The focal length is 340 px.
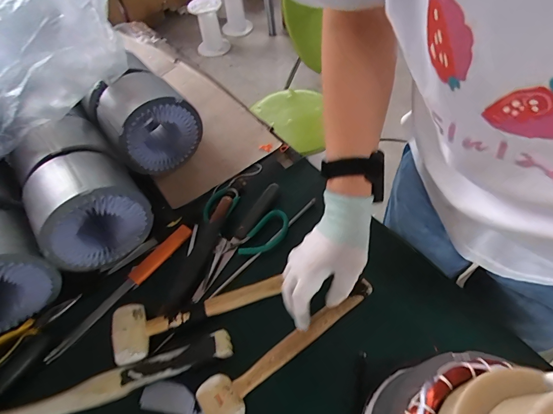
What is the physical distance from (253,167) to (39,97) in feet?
1.23

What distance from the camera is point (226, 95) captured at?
2.577 ft

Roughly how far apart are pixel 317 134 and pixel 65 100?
753 millimetres

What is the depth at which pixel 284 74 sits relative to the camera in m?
2.37

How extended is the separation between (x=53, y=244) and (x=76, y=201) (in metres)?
0.08

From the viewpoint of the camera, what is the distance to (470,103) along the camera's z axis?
221mm

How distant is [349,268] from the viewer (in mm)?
390

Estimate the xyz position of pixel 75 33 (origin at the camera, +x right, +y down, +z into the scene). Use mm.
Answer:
(-363, -313, 604)

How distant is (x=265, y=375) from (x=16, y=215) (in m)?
0.44

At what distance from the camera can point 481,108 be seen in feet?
0.72

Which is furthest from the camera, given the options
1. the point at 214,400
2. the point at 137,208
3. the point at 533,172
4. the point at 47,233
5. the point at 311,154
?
the point at 311,154

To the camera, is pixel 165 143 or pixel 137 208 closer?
pixel 137 208

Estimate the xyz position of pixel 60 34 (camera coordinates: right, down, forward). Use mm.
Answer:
(-374, -299, 582)

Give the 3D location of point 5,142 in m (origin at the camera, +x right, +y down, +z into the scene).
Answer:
(-0.446, -0.106, 0.552)

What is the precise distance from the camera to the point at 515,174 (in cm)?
24.4

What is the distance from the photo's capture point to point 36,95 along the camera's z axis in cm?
54.6

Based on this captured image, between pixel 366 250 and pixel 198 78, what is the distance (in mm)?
655

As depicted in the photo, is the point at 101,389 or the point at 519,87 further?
the point at 101,389

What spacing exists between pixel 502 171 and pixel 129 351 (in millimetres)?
464

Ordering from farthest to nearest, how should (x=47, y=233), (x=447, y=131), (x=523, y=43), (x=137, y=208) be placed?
(x=137, y=208) > (x=47, y=233) > (x=447, y=131) > (x=523, y=43)

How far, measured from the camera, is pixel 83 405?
0.43 metres

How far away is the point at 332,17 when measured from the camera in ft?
1.13

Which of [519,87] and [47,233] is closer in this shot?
[519,87]
